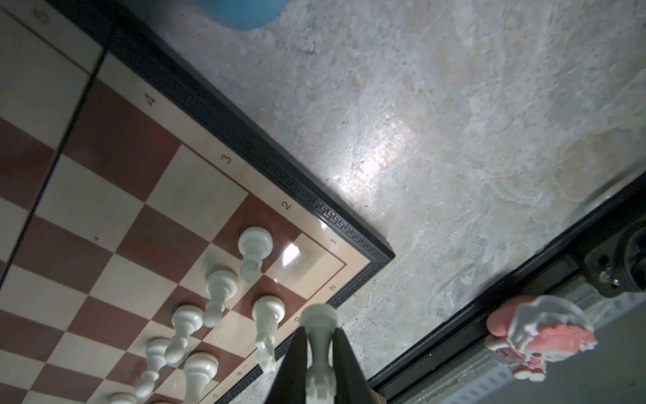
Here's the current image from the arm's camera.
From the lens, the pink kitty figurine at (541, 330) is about 5.5 in away.
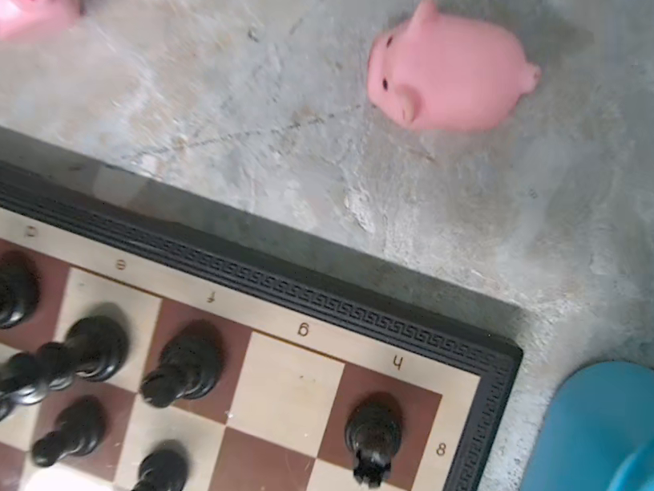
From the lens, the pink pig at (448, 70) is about 5.9 in away.
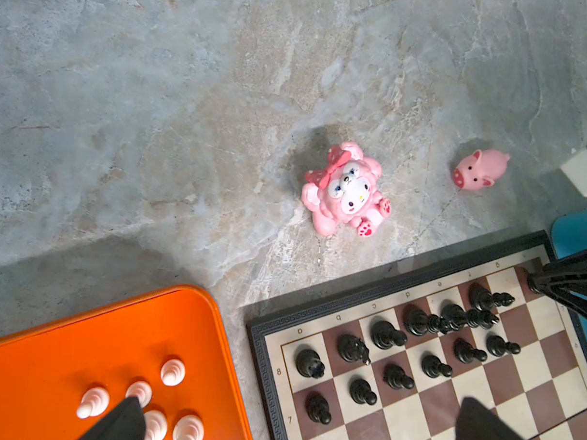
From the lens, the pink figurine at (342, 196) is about 9.5 in away.
